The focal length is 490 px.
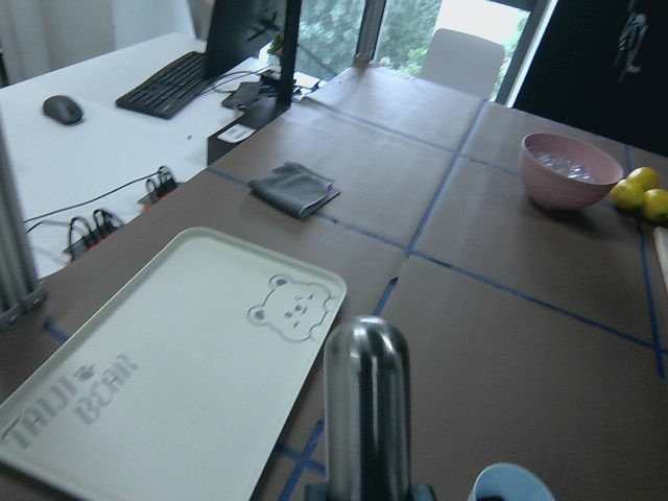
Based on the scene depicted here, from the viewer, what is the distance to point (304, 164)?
0.829 meters

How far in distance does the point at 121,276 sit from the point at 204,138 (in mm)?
487

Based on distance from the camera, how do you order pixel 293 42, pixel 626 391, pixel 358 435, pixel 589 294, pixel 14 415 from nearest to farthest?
pixel 358 435 → pixel 14 415 → pixel 626 391 → pixel 589 294 → pixel 293 42

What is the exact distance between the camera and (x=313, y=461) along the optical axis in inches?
18.12

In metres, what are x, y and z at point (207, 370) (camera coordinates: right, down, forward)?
(-0.135, 0.124, 0.517)

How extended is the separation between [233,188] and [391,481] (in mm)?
676

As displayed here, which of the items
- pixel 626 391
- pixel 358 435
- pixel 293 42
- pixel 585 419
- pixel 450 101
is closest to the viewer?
pixel 358 435

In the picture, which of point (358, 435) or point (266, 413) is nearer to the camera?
point (358, 435)

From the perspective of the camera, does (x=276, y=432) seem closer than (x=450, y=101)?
Yes

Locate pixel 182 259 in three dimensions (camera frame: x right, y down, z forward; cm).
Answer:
(-19.6, 0.8, 62.4)

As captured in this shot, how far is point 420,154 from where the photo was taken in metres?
0.915

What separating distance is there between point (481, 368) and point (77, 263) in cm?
50.4

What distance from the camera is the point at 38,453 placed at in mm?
426

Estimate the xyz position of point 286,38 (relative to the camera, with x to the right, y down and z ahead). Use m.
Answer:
(-0.100, -0.450, 1.014)

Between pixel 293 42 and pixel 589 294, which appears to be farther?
pixel 293 42

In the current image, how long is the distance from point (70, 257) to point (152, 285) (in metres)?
0.192

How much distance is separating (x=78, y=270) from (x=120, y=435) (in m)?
0.226

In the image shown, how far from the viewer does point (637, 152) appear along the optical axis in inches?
42.51

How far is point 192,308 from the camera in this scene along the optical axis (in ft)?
1.876

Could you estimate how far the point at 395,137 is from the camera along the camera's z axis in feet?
3.107

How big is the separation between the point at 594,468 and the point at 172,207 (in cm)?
61.2

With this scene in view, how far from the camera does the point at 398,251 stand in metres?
0.707

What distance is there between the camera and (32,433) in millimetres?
437
